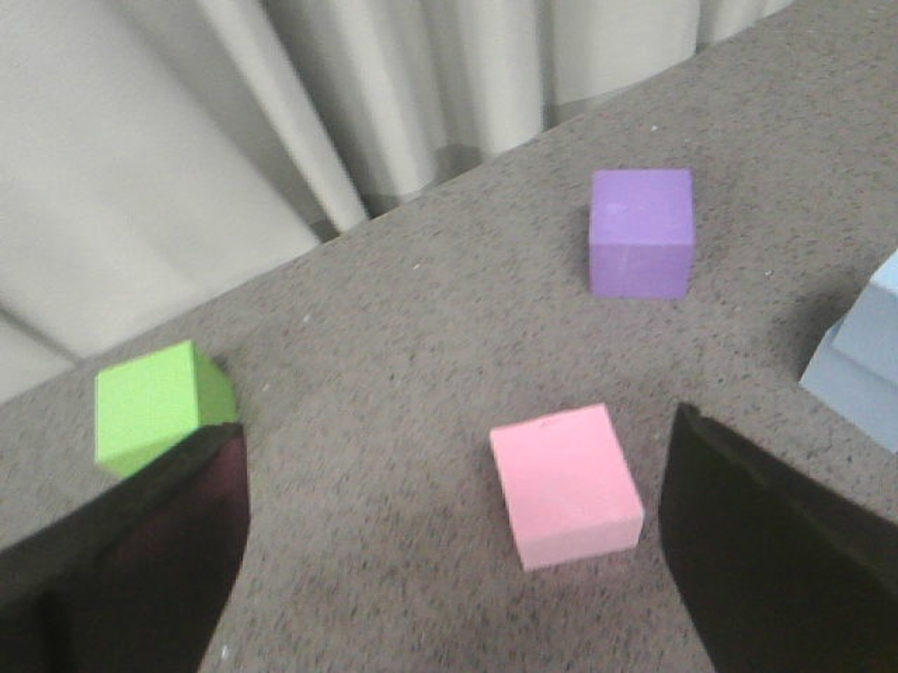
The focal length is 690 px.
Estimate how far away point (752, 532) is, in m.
0.09
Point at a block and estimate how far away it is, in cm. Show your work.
Pixel: (571, 498)
Edge pixels: (552, 416), (586, 556)
Apparent size = √((586 - 552)² + (556 - 416)²) = 144 px
Physical size ≈ 7.5 cm
Depth = focal length × physical size / apparent size = 690 × 7.5 / 144 = 35.9 cm
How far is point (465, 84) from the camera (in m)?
0.52
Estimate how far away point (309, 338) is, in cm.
48.1
